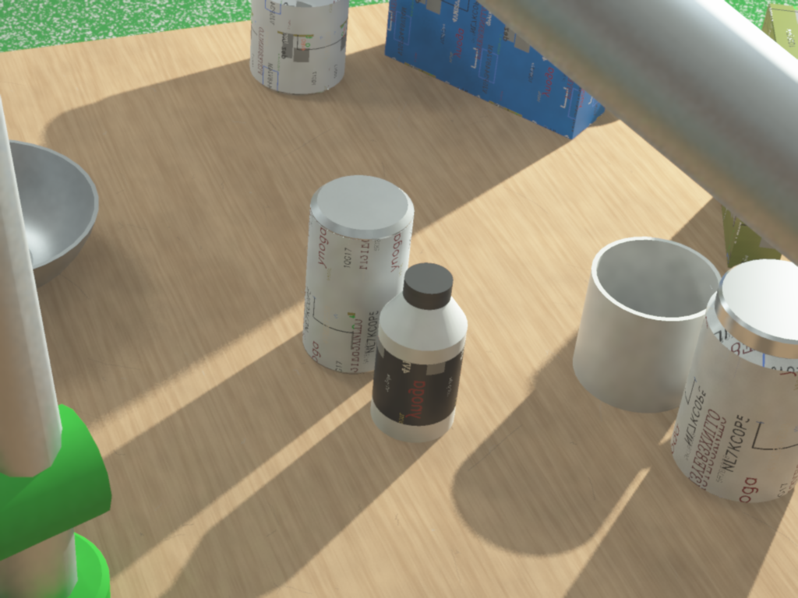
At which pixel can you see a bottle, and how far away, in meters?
(418,357), 0.968 meters

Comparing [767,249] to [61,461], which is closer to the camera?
[61,461]

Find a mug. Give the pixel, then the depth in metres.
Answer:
[636, 342], 1.017 metres

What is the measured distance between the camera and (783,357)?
917 mm

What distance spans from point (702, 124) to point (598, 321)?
565 mm

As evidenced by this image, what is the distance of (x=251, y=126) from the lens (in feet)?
4.181

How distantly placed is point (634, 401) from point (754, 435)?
0.112 metres

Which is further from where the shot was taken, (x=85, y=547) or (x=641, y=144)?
(x=641, y=144)

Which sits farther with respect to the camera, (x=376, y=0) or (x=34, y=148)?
(x=376, y=0)

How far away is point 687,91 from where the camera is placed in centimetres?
47.0

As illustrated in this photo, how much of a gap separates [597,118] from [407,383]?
16.82 inches

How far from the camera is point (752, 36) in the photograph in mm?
476

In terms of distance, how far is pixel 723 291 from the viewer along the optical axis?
36.96 inches

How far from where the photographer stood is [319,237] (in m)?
0.997

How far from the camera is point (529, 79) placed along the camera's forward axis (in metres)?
1.292

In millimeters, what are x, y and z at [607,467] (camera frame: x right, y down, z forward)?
(133, 108, 1012)

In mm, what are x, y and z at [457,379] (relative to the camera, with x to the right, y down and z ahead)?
(37, 51, 1001)

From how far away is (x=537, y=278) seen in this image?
1155mm

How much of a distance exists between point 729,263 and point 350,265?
333 millimetres
